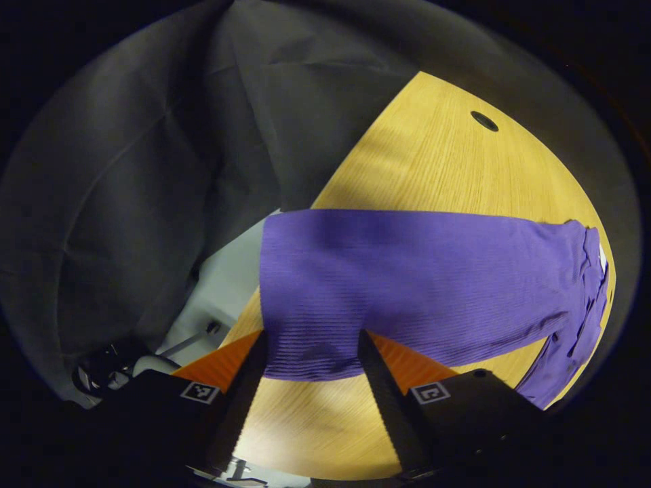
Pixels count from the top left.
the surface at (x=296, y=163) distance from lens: 58.5 centimetres.
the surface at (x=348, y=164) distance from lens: 19.4 centimetres.
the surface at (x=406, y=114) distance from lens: 22.5 centimetres.
